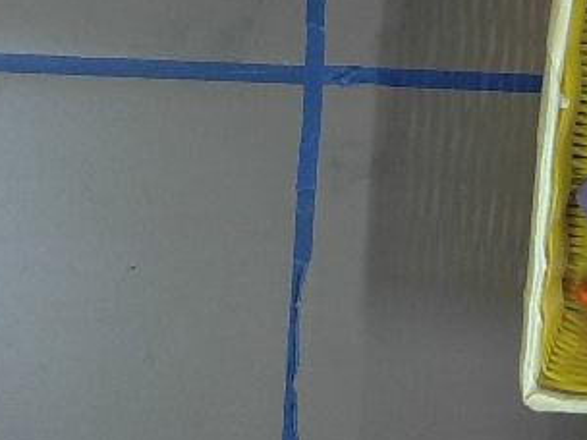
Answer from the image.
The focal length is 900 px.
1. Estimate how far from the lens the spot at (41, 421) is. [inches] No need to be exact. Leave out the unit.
20
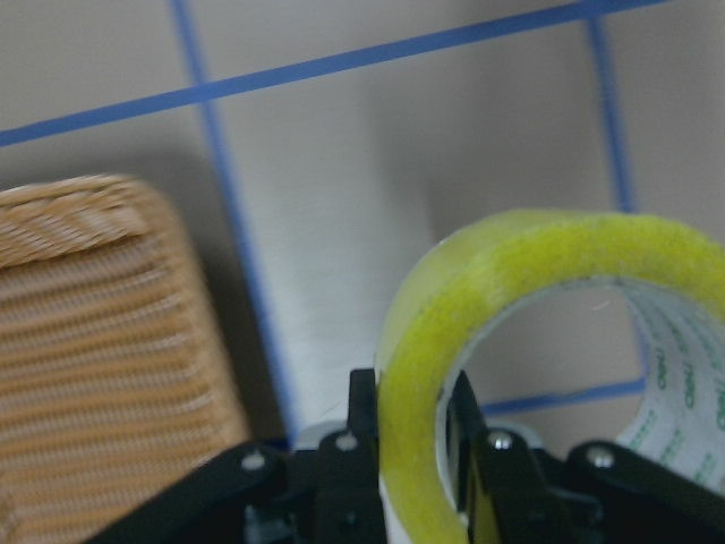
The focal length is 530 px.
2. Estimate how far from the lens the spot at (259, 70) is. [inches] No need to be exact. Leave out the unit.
13
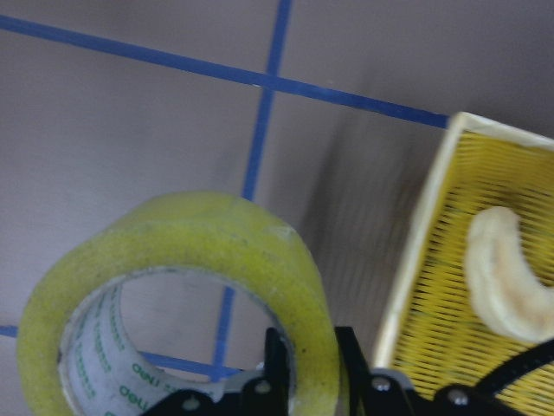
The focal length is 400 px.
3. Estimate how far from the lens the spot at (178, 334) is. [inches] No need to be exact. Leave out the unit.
13
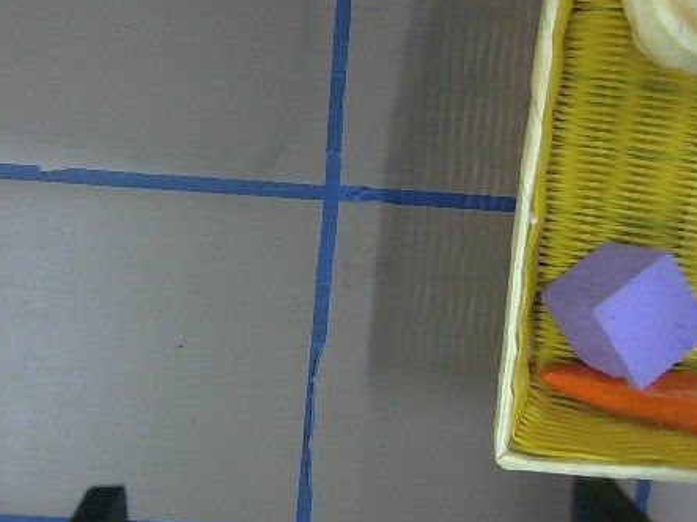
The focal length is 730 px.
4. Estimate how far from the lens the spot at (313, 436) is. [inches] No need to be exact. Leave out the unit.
20
